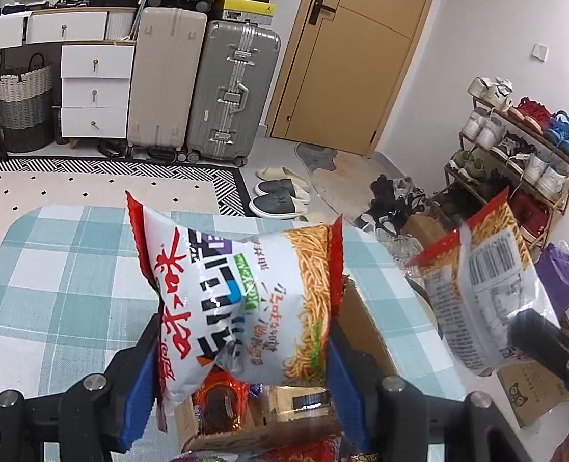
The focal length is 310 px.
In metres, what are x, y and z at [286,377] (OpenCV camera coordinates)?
(0.002, 0.052, 0.103)

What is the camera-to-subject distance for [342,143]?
2.361 meters

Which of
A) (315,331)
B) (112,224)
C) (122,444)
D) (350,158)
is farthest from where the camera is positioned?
(350,158)

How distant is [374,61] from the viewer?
1975 millimetres

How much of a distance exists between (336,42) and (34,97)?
6.028 feet

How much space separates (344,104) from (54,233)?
214.1cm

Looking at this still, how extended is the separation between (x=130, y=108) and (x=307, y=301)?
151.6 cm

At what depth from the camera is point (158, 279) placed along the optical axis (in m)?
0.097

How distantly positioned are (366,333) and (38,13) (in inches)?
64.26

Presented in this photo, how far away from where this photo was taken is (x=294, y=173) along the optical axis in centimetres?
180.0

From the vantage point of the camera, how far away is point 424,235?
4.646 ft

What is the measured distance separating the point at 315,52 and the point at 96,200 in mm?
1603

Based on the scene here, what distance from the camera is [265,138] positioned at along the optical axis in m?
2.088

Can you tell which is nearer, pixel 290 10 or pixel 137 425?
pixel 137 425

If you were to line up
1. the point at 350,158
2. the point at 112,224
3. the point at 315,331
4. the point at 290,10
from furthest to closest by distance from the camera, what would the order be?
the point at 350,158 → the point at 290,10 → the point at 112,224 → the point at 315,331

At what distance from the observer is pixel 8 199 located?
3.063 ft

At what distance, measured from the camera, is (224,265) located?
0.100 metres

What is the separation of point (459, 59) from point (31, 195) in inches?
102.78

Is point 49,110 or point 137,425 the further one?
point 49,110

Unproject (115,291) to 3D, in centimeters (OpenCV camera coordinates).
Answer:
(-21.5, 7.8, 35.6)

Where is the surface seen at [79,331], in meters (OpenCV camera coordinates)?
(-0.234, 0.117, 0.293)

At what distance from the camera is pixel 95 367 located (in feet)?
0.888

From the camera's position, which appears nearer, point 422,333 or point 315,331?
point 315,331
